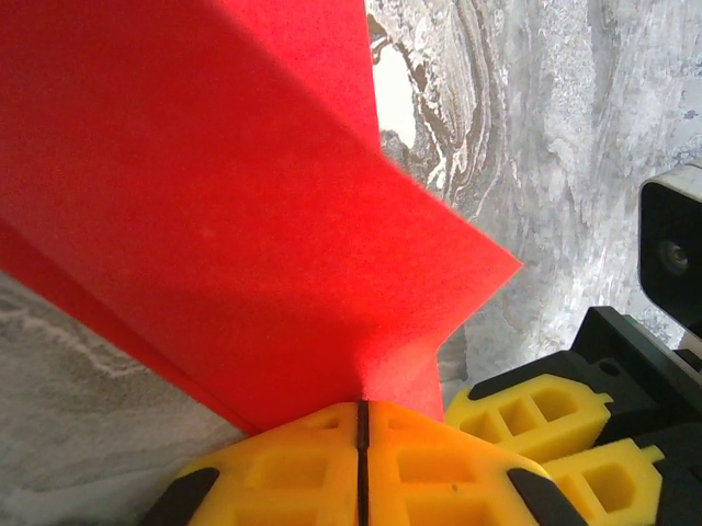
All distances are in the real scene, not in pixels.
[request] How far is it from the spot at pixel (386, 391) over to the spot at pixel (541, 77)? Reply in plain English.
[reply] A string stretched from the spot at pixel (386, 391) to the spot at pixel (541, 77) would measure 12.0cm.
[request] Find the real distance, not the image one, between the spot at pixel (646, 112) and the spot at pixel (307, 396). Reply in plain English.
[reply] The actual distance between the spot at pixel (646, 112) and the spot at pixel (307, 396) is close to 38.6cm.
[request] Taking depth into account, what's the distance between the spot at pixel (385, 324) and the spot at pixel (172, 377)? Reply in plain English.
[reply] Taking depth into account, the spot at pixel (385, 324) and the spot at pixel (172, 377) are 4.1cm apart.
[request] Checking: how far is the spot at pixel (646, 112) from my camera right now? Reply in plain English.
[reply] Along the camera's viewing axis, the spot at pixel (646, 112) is 34.2cm out.
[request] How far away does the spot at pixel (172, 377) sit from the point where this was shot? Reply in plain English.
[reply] The distance from the camera to the spot at pixel (172, 377) is 6.2cm.
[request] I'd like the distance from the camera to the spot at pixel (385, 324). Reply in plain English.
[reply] The camera is separated from the spot at pixel (385, 324) by 8.7cm.
